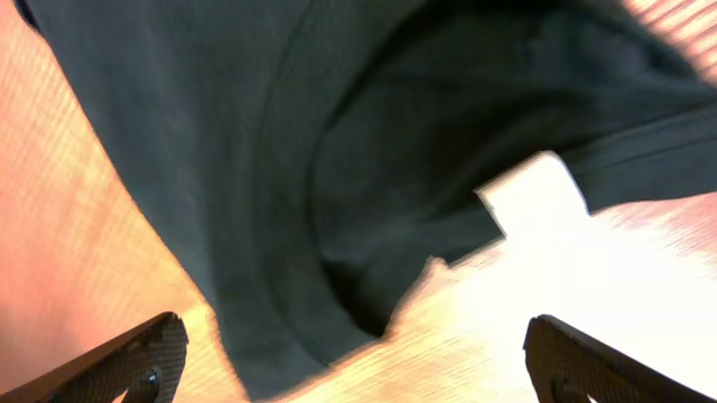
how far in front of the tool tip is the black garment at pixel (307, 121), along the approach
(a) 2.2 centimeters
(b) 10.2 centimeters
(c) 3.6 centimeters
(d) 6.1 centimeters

b

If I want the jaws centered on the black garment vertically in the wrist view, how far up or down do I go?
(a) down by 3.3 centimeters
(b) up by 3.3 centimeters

b

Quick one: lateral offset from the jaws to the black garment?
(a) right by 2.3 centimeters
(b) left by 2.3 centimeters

b

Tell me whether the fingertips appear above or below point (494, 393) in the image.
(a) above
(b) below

a

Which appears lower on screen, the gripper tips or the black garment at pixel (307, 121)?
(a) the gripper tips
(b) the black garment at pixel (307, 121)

a

